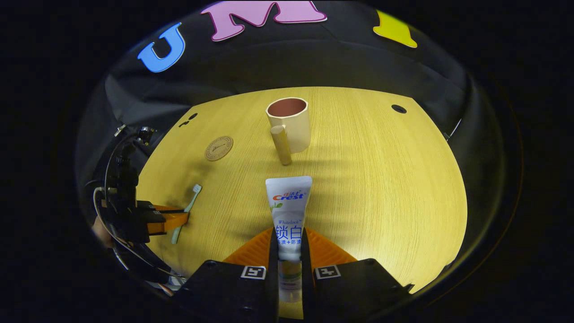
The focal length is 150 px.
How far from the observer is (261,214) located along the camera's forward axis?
234 mm

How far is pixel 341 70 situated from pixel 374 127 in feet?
0.902

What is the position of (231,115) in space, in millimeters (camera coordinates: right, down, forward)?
(-200, -200, 459)

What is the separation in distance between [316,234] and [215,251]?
8.32 inches

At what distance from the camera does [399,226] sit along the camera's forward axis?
16.5cm

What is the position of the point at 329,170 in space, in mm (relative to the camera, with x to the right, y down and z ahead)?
(78, 11, 259)

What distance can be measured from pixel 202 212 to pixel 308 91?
535mm

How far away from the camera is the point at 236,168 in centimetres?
30.9

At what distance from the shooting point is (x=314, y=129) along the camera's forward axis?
333 millimetres

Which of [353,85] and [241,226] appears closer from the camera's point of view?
[241,226]

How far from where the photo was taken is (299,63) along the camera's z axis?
14.71 inches

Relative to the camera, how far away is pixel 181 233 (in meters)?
0.226

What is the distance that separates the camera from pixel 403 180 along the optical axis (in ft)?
0.690

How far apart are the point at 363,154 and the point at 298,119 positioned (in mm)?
153

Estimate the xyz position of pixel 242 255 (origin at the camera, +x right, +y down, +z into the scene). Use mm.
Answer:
(-33, 74, 83)

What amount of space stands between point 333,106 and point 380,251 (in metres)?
0.415

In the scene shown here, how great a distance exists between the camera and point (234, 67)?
391mm

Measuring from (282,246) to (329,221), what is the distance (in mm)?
117

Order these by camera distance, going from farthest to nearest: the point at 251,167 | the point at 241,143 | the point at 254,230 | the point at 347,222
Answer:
the point at 241,143, the point at 251,167, the point at 254,230, the point at 347,222

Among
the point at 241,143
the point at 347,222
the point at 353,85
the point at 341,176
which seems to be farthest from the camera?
the point at 353,85

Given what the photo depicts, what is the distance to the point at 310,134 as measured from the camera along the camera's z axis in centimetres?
29.4

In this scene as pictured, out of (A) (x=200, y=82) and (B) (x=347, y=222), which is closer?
(B) (x=347, y=222)

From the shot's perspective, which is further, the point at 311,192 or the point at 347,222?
the point at 311,192
